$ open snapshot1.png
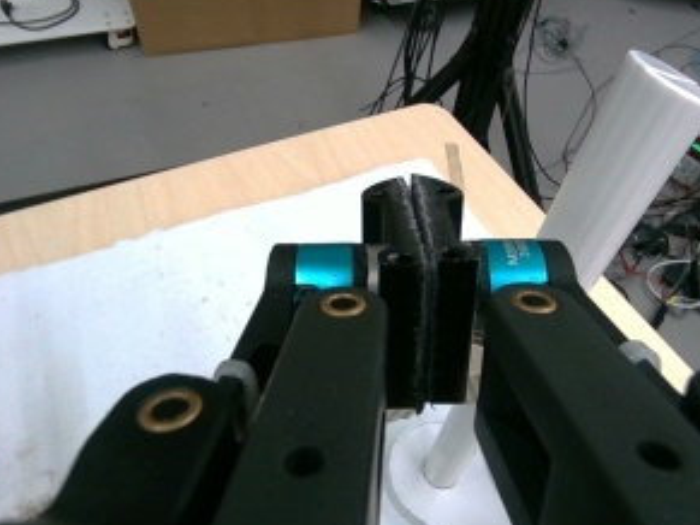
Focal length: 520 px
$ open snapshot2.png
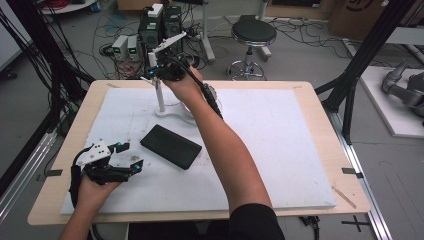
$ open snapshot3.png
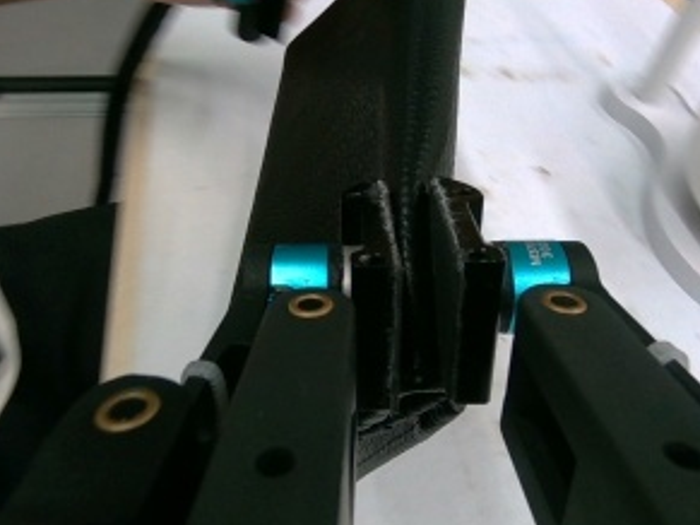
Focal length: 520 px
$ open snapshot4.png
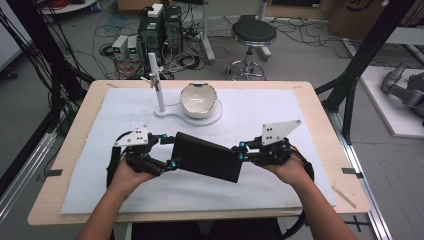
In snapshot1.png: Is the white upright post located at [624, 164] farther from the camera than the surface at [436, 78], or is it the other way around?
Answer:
The surface at [436, 78], by depth.
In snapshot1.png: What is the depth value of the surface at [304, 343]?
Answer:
I'd say 6.8 centimetres.
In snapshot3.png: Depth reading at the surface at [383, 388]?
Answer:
Roughly 9.3 centimetres.
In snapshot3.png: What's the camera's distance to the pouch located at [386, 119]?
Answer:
13.0 centimetres.
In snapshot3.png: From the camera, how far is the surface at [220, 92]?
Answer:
About 38.7 centimetres.
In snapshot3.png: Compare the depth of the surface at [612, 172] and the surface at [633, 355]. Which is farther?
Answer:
I'd go with the surface at [612, 172].
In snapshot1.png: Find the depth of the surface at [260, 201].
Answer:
44.9 centimetres from the camera.
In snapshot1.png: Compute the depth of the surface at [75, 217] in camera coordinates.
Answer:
I'd estimate 43.0 centimetres.
